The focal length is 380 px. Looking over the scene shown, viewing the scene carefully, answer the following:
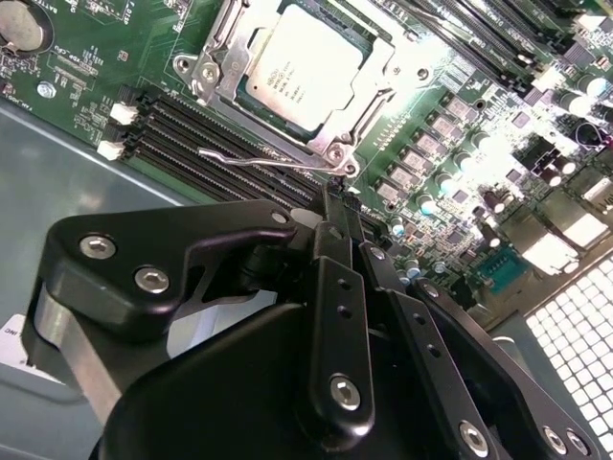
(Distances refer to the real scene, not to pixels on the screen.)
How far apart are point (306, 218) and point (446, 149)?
0.096 m

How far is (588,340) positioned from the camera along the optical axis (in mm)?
167

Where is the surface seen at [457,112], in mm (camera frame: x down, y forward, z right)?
(-53, 174, 70)

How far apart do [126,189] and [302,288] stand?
14.2 centimetres

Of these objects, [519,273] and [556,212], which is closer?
[556,212]

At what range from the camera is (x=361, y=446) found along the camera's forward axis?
0.063 m

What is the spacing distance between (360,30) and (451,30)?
0.039 metres

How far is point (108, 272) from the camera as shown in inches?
2.67

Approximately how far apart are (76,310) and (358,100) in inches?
5.65

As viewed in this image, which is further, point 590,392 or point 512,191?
point 512,191

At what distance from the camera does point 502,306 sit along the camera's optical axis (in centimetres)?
21.5

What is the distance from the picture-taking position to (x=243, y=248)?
103 mm

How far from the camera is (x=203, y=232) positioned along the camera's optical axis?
9.1 cm

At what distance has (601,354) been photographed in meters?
0.160

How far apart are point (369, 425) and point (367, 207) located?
156mm

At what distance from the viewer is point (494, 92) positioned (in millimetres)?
175

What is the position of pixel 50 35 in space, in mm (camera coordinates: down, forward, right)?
(-86, 167, -114)

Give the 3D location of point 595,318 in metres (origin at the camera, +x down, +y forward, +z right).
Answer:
(0.041, 0.169, 0.131)

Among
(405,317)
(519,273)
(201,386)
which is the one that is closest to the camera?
(201,386)

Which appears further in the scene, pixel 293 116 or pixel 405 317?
pixel 293 116

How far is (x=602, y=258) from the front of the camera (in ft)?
0.585

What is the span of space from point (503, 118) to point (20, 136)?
23.8 cm

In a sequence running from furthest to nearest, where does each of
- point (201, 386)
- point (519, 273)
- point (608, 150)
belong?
point (519, 273) > point (608, 150) > point (201, 386)
